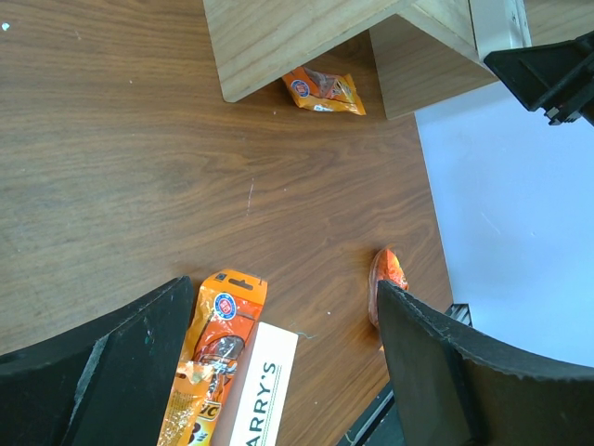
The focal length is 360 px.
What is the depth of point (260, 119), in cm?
43.4
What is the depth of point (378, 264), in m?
0.569
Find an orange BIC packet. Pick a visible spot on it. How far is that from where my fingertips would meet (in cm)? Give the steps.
Where the fingertips would meet: pixel (282, 285), depth ≈ 14.8 cm
Orange BIC packet: pixel (318, 92), depth ≈ 47.8 cm
Forward = object depth - fingertip depth = 47.8 - 14.8 = 33.0 cm
Right of the fingertips ≈ 2.9 cm
Down from the fingertips ≈ -20.1 cm
Distance = √(forward² + right² + down²) = √(33.0² + 2.9² + (-20.1)²) = 38.7 cm
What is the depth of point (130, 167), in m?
0.311
